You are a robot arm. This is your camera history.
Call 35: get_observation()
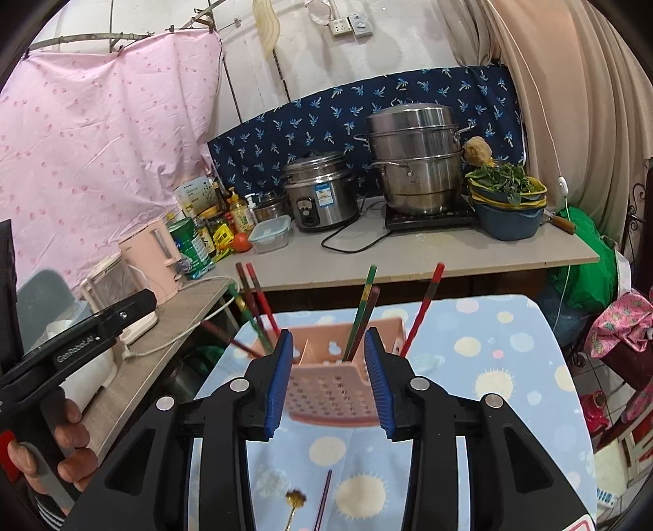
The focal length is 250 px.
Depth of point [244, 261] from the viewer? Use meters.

0.859m

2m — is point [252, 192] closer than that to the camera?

yes

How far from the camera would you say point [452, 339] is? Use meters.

0.394m

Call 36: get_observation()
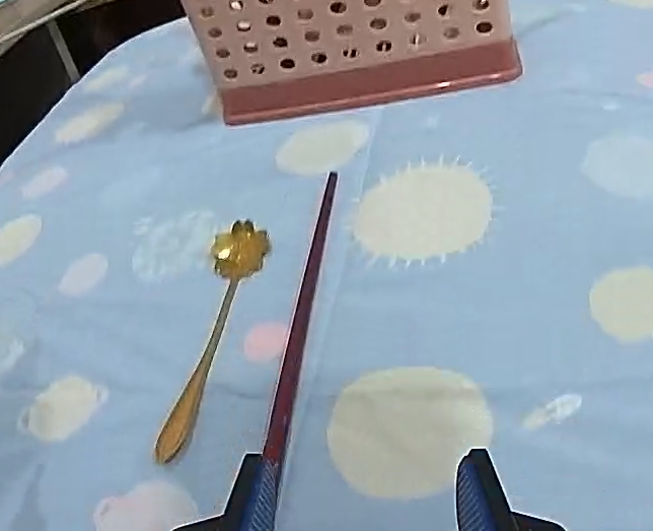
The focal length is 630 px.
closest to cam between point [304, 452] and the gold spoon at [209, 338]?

point [304, 452]

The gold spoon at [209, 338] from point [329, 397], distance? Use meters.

0.065m

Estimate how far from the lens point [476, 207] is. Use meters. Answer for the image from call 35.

0.601m

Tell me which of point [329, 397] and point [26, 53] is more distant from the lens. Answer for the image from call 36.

point [26, 53]

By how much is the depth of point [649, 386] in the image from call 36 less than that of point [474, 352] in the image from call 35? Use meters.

0.173m

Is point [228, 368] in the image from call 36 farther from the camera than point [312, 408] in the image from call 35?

no

